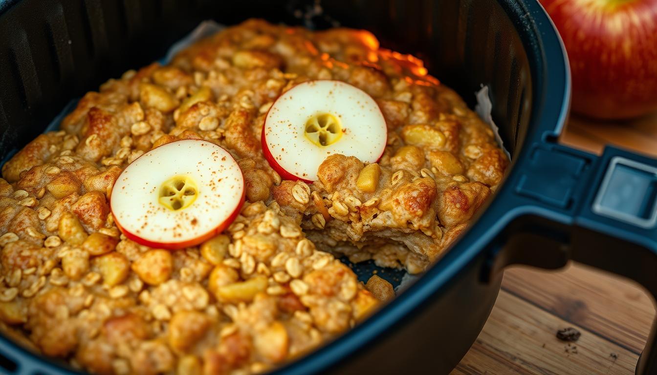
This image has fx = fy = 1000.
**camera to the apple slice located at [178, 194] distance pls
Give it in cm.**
~51.0cm.

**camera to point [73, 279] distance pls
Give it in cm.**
~48.9cm.

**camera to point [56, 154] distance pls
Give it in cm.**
~55.8cm.

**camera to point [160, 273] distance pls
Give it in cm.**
~48.3cm.

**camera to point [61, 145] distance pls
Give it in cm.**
~56.4cm.

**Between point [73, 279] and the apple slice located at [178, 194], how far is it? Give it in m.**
~0.067m.

